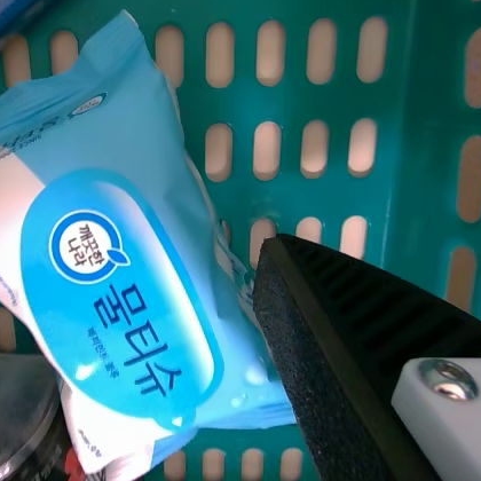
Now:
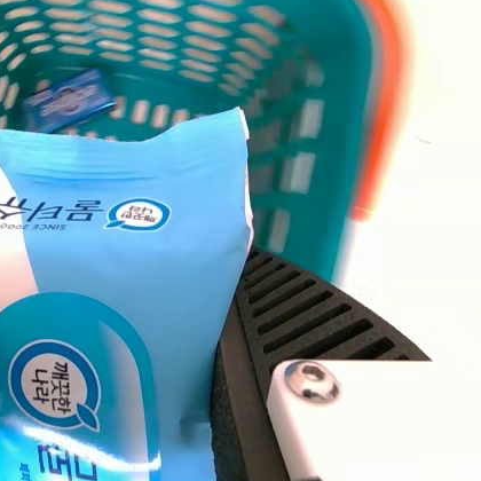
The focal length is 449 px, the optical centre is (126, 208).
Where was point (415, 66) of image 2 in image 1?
out of view
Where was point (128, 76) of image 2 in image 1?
out of view
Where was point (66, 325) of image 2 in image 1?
moved
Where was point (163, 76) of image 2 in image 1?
out of view
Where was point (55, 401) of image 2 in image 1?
moved
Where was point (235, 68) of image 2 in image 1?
out of view
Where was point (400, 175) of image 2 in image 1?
out of view
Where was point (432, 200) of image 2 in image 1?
out of view
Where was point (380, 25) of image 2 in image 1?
out of view
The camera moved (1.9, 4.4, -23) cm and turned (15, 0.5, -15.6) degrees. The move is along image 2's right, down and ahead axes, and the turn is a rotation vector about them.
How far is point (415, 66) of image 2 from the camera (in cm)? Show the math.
Match in image 1: out of view, so can't triangulate
Estimated depth ≈ 24.8 cm
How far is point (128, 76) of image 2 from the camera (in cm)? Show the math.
Match in image 1: out of view, so can't triangulate
Estimated depth ≈ 39.6 cm
